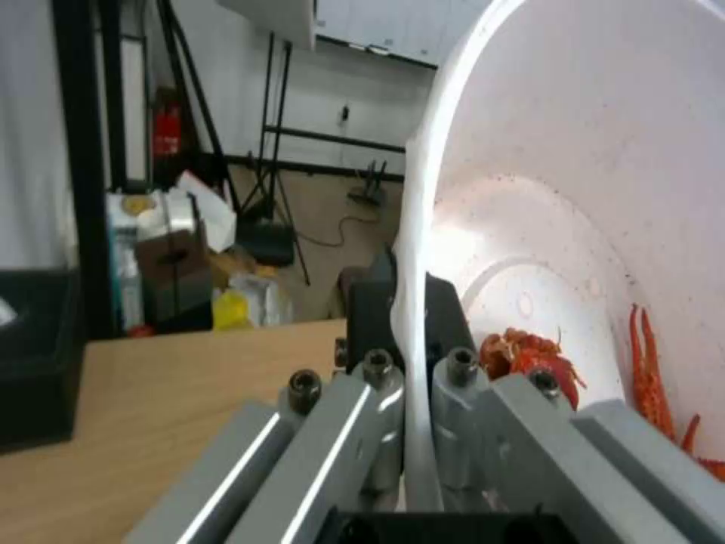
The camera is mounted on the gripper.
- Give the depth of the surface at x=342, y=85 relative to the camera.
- About 2835 millimetres from the camera.
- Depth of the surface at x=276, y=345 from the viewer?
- Somewhere near 610 millimetres.
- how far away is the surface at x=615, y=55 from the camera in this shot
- The depth is 181 millimetres.
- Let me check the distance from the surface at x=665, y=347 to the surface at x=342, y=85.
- Somewhere around 2874 millimetres.
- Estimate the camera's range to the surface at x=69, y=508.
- Around 379 millimetres.
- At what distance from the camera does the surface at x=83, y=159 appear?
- I'd estimate 525 millimetres.
